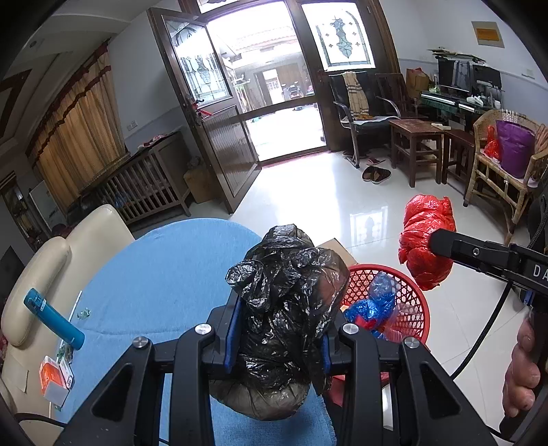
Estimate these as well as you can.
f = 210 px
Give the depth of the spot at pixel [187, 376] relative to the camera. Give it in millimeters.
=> I'd say 50 mm.
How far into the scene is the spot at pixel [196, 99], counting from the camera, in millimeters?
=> The spot at pixel [196, 99] sits about 1354 mm away.
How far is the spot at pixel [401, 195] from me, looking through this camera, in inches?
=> It's 55.1 in away.
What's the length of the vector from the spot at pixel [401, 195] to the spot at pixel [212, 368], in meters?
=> That's roughly 1.720 m.
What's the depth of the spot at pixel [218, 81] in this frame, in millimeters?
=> It's 1626 mm away.
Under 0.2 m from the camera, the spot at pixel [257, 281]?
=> yes
